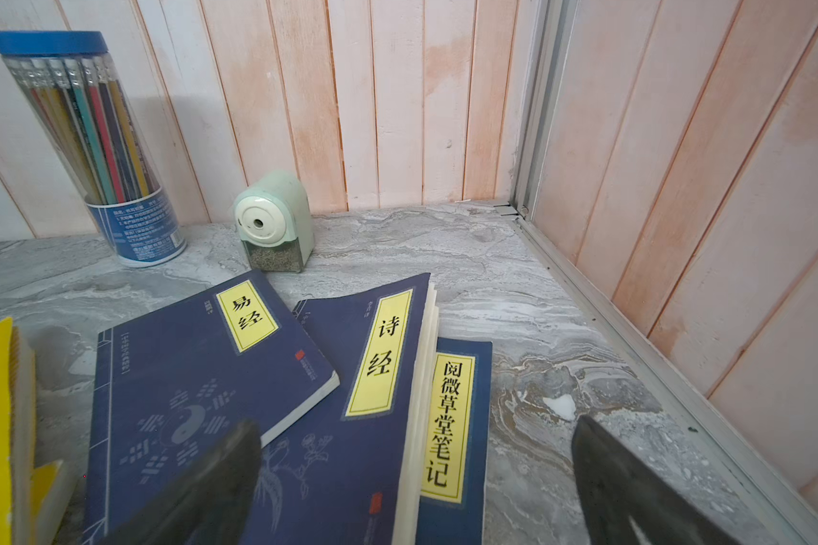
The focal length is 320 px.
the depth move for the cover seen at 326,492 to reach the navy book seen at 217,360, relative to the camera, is farther
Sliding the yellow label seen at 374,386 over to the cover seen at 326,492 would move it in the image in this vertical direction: down.
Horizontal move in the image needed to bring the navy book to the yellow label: right.
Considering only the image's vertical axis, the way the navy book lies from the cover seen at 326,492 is up.
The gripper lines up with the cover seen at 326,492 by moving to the left.
